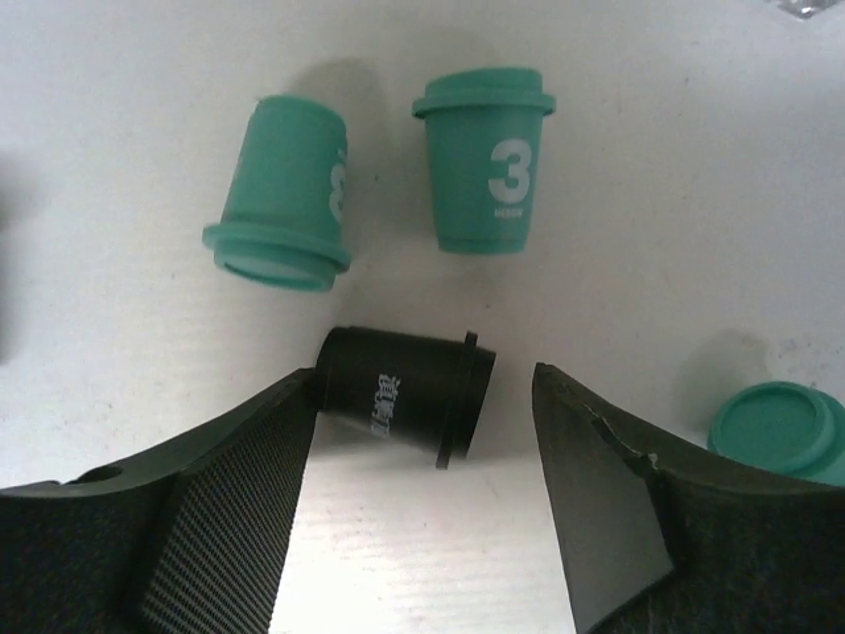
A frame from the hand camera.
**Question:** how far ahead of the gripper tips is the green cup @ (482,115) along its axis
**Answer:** 1.3 in

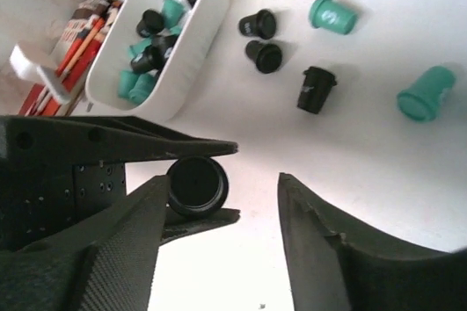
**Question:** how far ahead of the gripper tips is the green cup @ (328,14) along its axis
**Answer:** 10.1 in

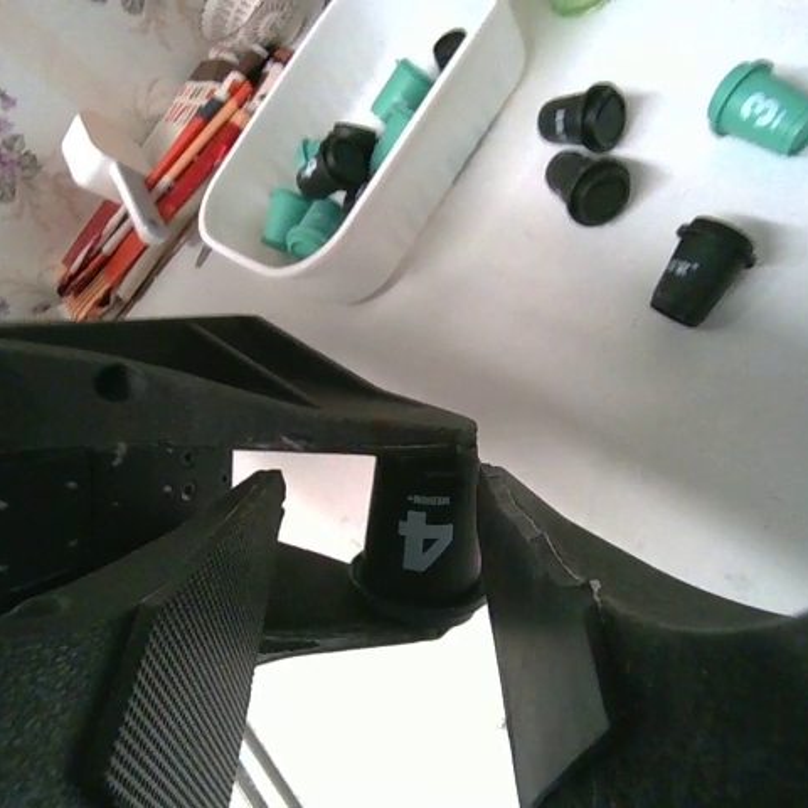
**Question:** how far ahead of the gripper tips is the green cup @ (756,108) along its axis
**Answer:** 8.6 in

